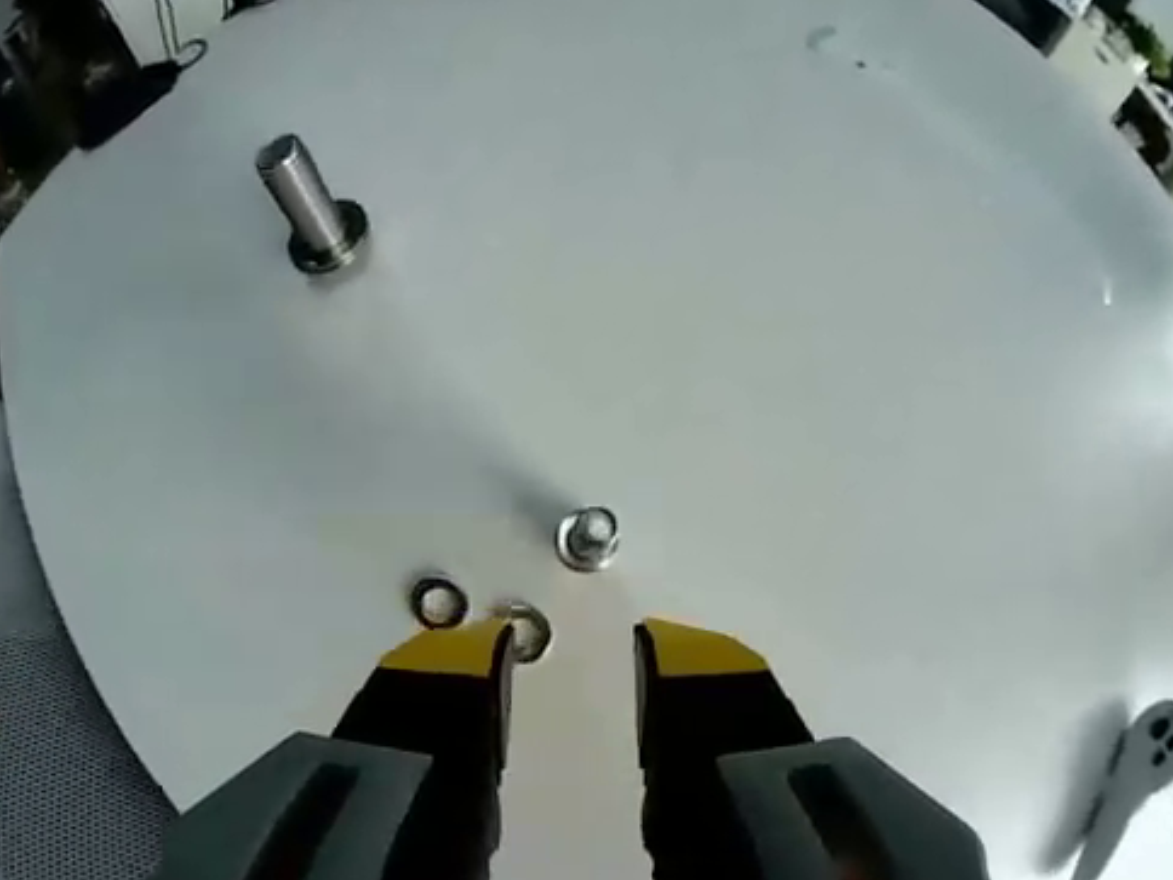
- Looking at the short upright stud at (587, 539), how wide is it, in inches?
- 0.8 in
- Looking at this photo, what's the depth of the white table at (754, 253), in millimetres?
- 195 mm
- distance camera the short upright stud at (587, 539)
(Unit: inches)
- 6.1 in
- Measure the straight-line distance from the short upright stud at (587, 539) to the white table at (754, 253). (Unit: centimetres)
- 13.3 cm
